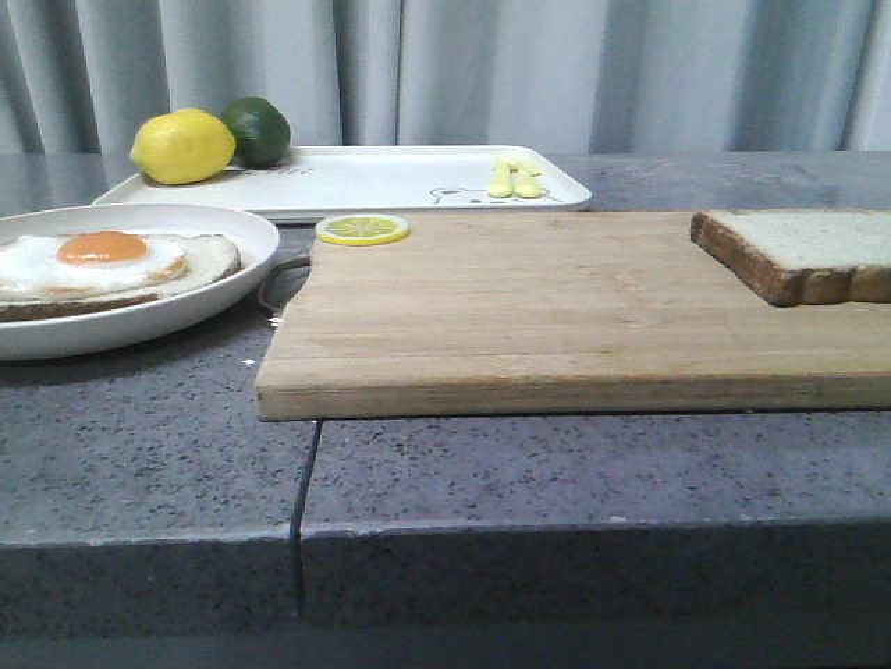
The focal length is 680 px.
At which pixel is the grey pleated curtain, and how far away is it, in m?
(78, 77), 0.852 m
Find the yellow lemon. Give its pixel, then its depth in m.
(174, 147), 0.583 m
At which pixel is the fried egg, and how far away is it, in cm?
(73, 262), 33.9 cm
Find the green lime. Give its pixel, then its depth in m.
(261, 133), 0.650 m
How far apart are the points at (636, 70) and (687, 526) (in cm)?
76.4
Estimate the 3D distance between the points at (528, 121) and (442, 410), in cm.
63.6
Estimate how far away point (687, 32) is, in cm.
80.4
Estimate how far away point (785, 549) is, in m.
0.214
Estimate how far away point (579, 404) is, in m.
0.259
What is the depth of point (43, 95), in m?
0.761
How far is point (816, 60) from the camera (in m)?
0.791
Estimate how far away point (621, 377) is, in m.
0.257
